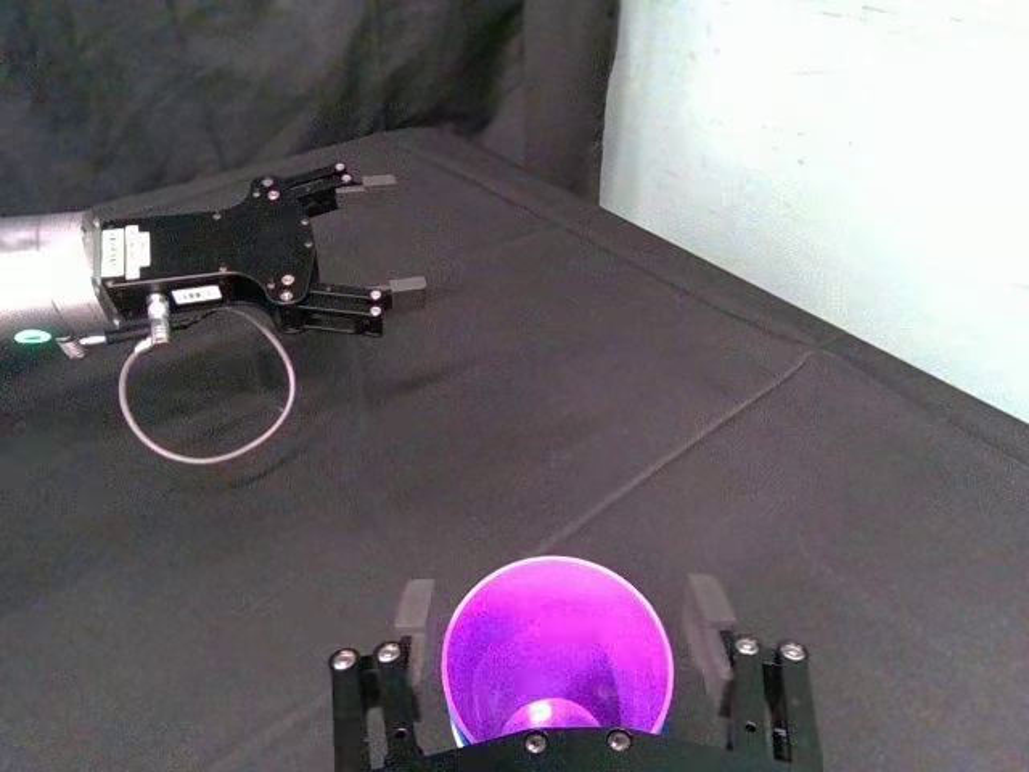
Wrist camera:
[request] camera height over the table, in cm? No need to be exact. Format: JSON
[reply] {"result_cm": 28}
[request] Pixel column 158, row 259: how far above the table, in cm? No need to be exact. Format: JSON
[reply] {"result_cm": 13}
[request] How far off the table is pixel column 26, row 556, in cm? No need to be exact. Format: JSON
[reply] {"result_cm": 0}
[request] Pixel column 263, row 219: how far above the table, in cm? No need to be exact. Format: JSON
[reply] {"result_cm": 13}
